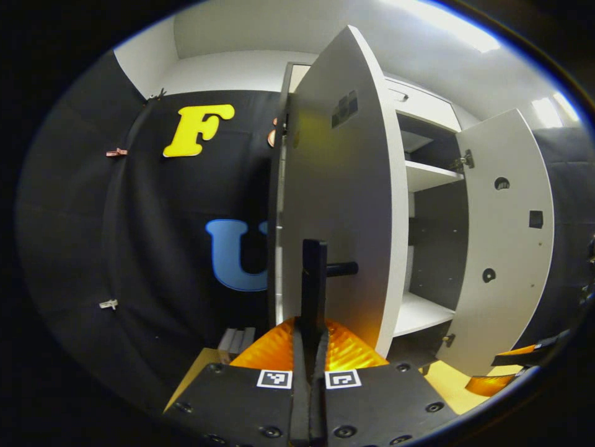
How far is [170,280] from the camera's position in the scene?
1.756 feet

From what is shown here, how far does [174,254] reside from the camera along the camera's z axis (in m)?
0.546

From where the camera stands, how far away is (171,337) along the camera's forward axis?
508 millimetres

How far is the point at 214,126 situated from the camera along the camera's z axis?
57.7 centimetres

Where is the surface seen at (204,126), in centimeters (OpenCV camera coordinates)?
(-33.8, -39.2, 57.4)

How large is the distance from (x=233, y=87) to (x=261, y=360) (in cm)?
92.7

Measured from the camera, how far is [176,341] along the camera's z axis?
51.0 cm

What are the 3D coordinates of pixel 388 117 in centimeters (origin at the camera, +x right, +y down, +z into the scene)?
(5.7, -7.7, 9.9)

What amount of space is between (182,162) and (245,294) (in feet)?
1.746

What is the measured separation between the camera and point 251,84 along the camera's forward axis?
1.997 ft

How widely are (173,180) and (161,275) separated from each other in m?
0.361

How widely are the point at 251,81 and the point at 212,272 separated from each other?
2.783 feet

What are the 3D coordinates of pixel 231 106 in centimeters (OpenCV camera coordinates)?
(-25.0, -48.9, 58.6)

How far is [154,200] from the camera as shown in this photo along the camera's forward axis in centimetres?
54.2

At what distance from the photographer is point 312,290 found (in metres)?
0.106

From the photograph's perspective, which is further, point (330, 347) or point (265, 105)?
point (265, 105)

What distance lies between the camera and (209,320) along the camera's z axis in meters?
0.540

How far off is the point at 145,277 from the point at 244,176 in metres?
0.522

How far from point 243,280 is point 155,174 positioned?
20.33 inches

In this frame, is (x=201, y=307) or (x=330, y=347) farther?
(x=201, y=307)

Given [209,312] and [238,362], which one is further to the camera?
[209,312]
